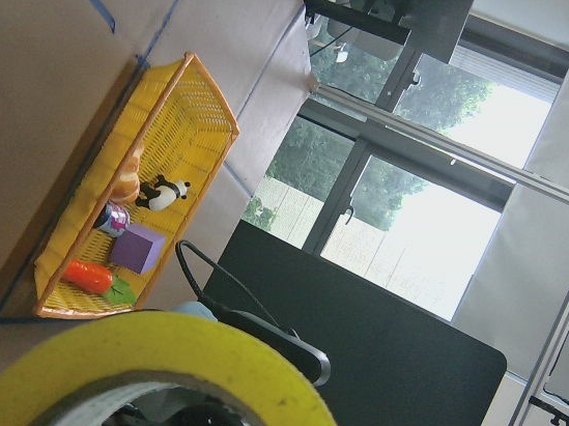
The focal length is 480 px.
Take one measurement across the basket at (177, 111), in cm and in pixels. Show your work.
Actual size ≈ 40.8 cm
Edges: (69, 318), (207, 71)
Apparent size = √((207 − 69)² + (318 − 71)²) = 283 px
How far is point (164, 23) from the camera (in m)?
0.68
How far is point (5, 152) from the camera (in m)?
0.53
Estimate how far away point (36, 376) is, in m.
0.12
